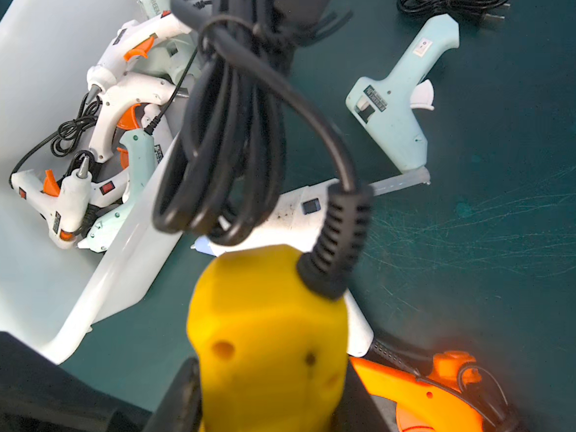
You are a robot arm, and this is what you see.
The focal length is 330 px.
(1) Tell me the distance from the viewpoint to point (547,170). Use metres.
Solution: The camera is 0.312 metres from point (547,170).
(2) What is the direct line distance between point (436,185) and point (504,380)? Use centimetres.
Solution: approx 15.8 centimetres
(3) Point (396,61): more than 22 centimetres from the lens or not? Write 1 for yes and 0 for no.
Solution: 1
